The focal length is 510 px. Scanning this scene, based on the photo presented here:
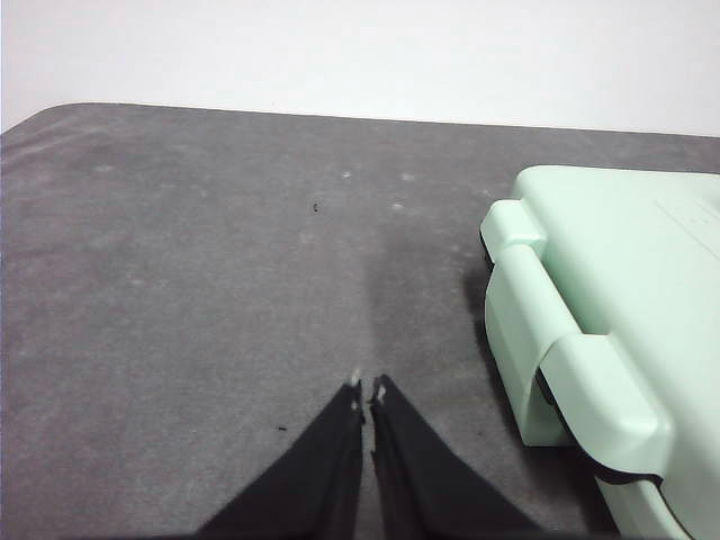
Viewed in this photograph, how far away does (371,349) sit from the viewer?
0.305m

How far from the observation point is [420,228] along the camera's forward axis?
0.436 m

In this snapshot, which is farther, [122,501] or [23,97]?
[23,97]

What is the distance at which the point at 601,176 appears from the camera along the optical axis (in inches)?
12.90

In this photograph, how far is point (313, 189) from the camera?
0.486 m

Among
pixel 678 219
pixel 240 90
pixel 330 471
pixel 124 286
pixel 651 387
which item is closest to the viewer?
pixel 330 471

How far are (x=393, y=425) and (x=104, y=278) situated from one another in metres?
0.310

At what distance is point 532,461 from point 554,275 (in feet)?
0.301

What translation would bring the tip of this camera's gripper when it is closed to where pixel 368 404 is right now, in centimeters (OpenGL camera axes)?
(-0.1, -4.1, -14.6)

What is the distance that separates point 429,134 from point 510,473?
0.488m

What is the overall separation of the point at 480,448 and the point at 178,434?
5.75 inches

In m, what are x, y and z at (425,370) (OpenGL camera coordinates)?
(0.033, -0.058, -0.294)

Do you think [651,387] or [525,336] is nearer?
[651,387]

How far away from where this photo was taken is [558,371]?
0.203m

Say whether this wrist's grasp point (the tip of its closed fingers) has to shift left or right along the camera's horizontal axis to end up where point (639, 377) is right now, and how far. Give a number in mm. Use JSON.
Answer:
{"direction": "right", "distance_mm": 97}

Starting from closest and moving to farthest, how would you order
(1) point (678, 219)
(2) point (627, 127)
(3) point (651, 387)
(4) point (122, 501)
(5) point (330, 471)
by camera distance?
(5) point (330, 471), (3) point (651, 387), (4) point (122, 501), (1) point (678, 219), (2) point (627, 127)

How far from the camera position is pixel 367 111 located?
683 millimetres

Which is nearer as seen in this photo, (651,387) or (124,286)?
(651,387)

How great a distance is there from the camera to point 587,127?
71.8 cm

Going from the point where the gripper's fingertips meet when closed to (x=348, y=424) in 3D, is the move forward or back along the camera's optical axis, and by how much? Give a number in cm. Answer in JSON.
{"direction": "back", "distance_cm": 2.9}

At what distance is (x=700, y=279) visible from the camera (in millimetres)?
228

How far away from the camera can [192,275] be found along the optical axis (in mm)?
355

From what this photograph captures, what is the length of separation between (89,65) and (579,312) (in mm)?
647

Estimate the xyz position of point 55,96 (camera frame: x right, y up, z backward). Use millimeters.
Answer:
(-392, 219, -642)

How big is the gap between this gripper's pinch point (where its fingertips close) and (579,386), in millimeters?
102

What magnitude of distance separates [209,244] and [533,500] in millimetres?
280

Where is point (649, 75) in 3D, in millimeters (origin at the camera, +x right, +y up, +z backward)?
(373, 258, -681)
